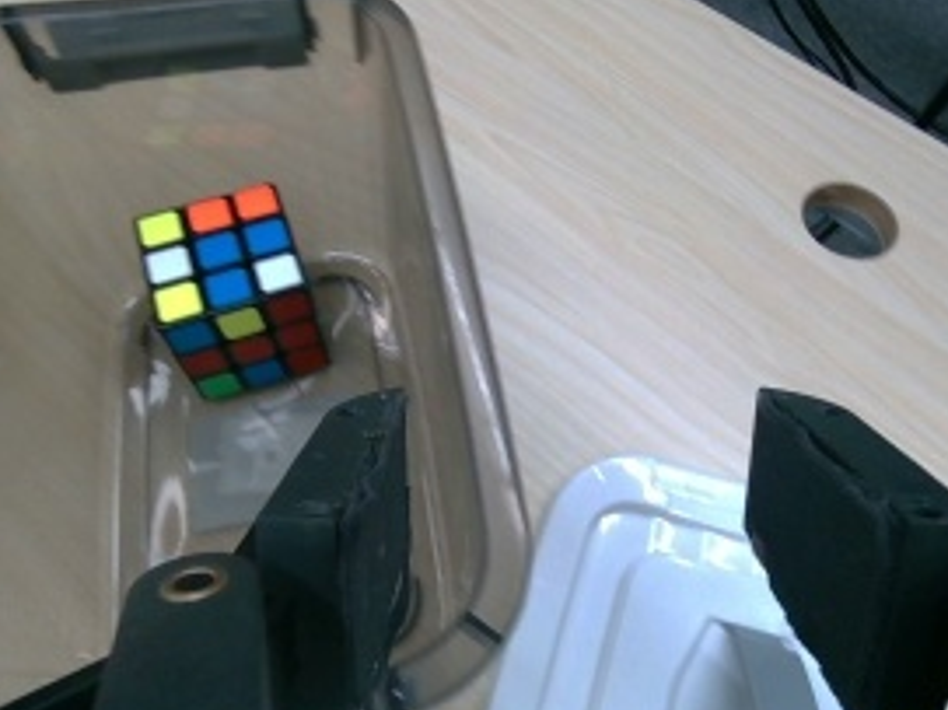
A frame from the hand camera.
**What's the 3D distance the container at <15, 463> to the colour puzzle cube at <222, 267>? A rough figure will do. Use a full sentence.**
The estimated distance from the colour puzzle cube at <222, 267> to the container at <15, 463> is 10 cm.

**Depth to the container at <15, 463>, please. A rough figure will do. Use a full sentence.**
The container at <15, 463> is at a depth of 27 cm.

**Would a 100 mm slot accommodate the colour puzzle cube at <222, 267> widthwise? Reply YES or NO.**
YES

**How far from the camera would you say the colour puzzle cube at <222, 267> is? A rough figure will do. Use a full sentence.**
In camera coordinates, the colour puzzle cube at <222, 267> has a depth of 28 cm.

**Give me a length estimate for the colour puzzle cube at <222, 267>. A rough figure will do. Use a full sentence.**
The true length of the colour puzzle cube at <222, 267>, not its pixel size, is 8 cm.

